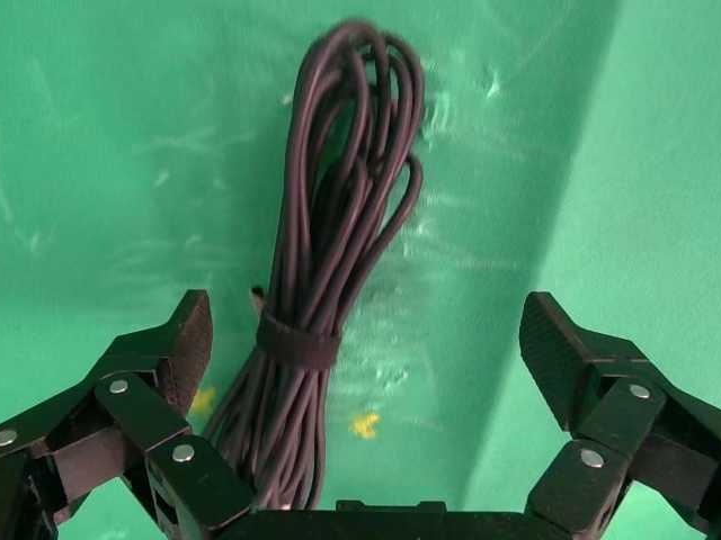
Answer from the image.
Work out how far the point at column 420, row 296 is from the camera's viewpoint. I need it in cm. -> 17
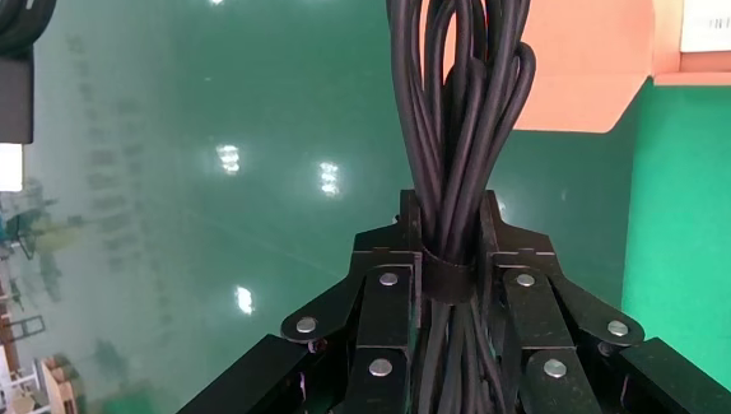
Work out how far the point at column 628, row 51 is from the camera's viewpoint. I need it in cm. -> 41
